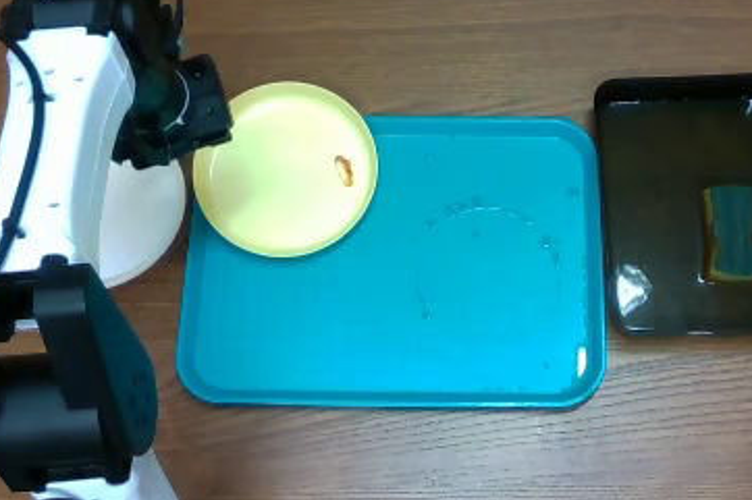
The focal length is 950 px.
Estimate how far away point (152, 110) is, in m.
0.72
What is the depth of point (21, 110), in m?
0.54
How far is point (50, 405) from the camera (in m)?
0.49
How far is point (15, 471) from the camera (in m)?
0.51
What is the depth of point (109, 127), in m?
0.58
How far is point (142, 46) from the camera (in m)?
0.62
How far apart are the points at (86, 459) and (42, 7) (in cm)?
28.0
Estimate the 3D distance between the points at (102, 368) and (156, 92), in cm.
28.1
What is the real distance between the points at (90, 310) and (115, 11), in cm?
21.7
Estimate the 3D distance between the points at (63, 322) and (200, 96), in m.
0.34
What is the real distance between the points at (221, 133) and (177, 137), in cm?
3.7
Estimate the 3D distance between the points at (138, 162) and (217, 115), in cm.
8.4
